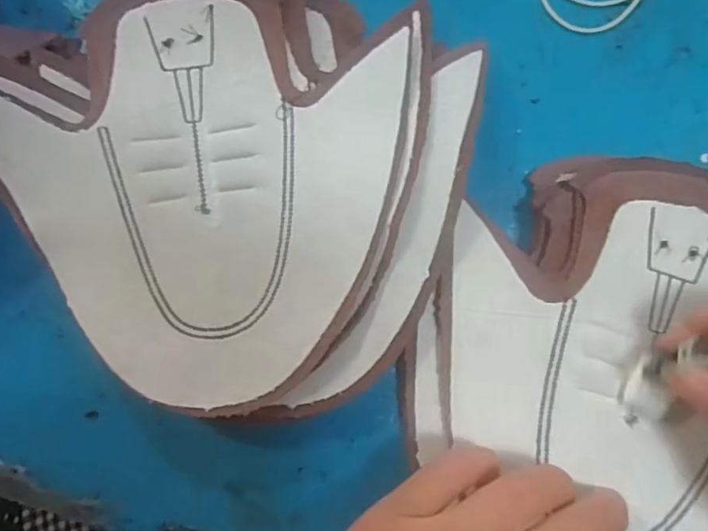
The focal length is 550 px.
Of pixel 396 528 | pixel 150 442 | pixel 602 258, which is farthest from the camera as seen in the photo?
pixel 150 442

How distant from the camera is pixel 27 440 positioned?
9.97 inches

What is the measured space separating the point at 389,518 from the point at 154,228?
0.491ft

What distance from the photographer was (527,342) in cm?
22.7

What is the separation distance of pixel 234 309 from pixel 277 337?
2.2 centimetres

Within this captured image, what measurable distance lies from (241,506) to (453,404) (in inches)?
4.19

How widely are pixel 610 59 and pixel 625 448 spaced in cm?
17.2

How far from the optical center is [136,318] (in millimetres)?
230

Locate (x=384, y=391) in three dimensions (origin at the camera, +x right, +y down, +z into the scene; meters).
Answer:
(0.013, 0.057, 0.246)

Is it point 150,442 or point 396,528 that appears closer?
point 396,528

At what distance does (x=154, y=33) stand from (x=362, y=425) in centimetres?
19.3

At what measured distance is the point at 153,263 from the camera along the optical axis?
0.766 ft

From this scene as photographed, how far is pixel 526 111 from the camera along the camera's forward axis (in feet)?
0.843

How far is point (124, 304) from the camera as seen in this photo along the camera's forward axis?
0.231 m

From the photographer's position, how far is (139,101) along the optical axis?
0.767 ft

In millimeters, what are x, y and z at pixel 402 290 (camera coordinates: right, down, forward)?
(20, 11, 227)

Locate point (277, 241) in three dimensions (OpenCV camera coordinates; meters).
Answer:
(-0.032, -0.010, 0.228)

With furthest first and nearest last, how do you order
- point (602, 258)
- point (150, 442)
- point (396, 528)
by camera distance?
point (150, 442), point (602, 258), point (396, 528)

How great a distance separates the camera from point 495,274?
229 millimetres

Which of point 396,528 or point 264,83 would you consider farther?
point 264,83

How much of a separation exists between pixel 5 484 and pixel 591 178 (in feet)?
0.964

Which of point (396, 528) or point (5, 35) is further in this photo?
point (5, 35)

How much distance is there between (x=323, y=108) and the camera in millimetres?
235
